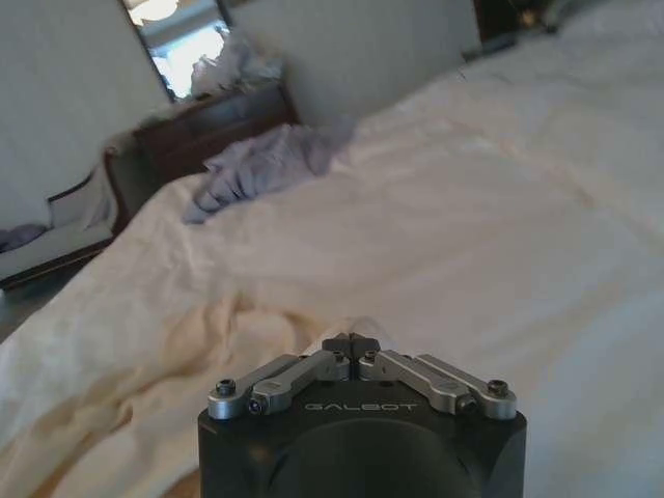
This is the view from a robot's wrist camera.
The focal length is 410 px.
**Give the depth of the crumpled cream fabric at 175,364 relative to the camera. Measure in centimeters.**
around 48.5cm

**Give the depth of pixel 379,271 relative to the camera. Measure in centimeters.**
around 53.4cm

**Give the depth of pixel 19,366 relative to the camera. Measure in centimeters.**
around 67.3cm

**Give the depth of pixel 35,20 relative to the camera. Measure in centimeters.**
around 303.2cm

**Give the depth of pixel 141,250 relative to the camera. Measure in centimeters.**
around 102.4cm

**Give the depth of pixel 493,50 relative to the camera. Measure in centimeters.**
around 193.0cm

